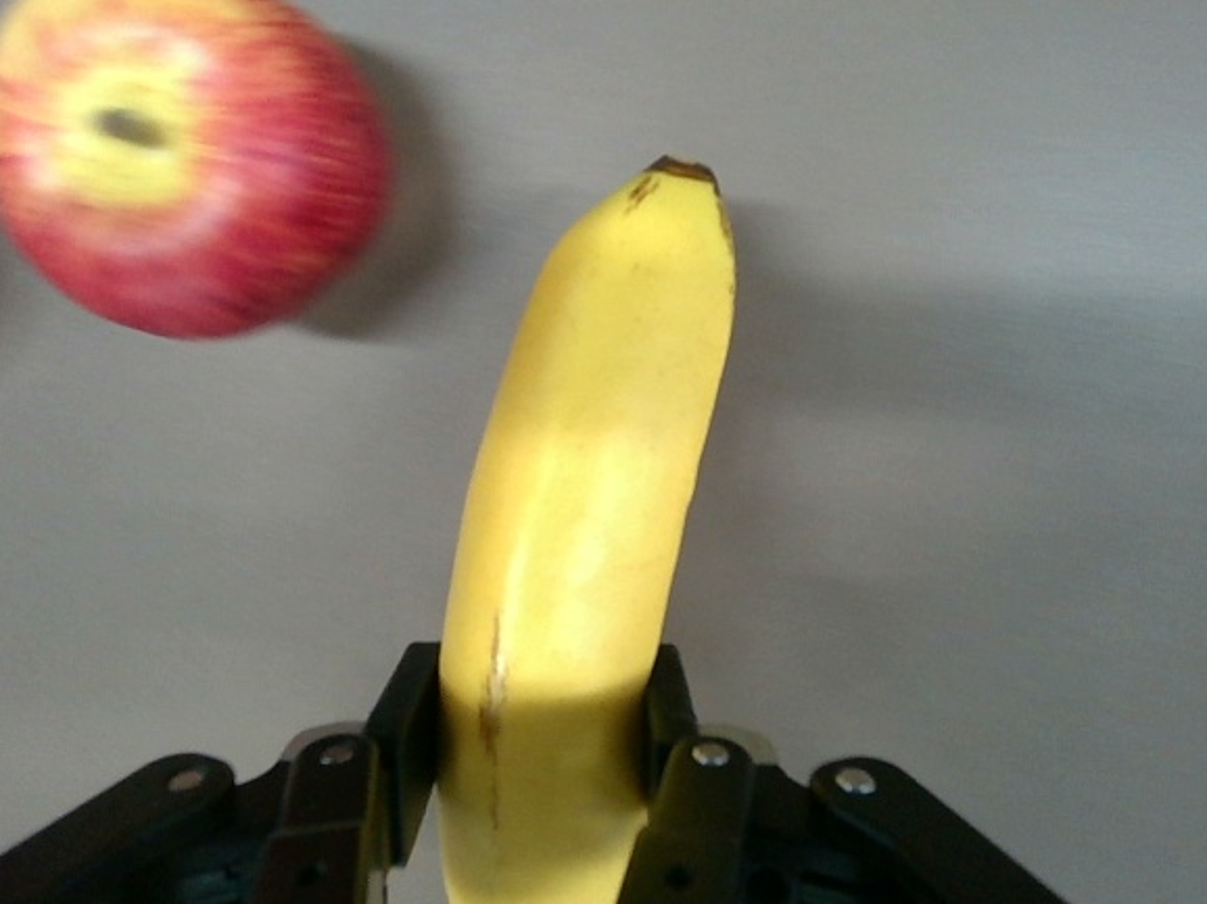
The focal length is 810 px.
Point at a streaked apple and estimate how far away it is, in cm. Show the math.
Pixel: (178, 140)
Edges: (33, 261), (310, 19)
Apparent size = sqrt((310 - 33)^2 + (261 - 19)^2) = 368 px
True size ≈ 7.0 cm
Distance from the camera = focal length * true size / apparent size = 810 * 7.0 / 368 = 15.4 cm
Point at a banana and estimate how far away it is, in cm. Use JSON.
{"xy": [585, 468], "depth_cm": 12.8}
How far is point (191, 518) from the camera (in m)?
0.23
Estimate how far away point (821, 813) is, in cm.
10.6
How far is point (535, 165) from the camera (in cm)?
20.1
